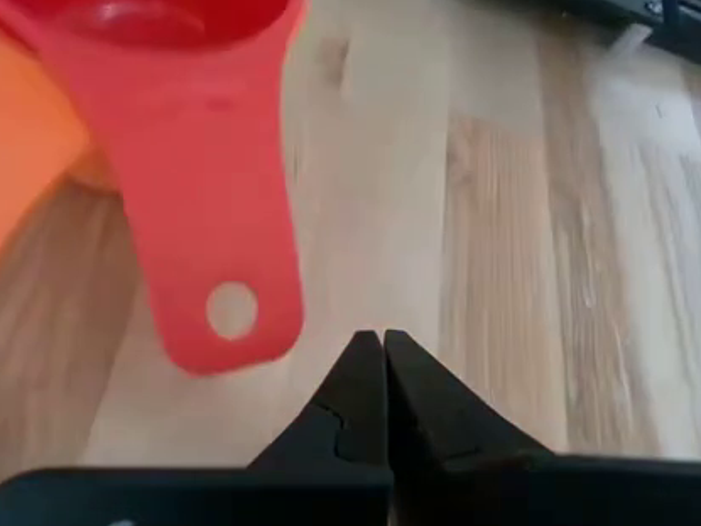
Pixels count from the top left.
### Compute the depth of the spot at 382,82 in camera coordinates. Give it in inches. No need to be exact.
8 in

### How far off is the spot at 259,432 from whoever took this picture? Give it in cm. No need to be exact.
13 cm

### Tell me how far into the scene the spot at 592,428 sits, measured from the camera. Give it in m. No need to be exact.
0.17 m

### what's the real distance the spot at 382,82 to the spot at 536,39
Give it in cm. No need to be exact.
10 cm

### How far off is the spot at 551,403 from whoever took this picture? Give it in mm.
167 mm

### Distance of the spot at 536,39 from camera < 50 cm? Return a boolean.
true

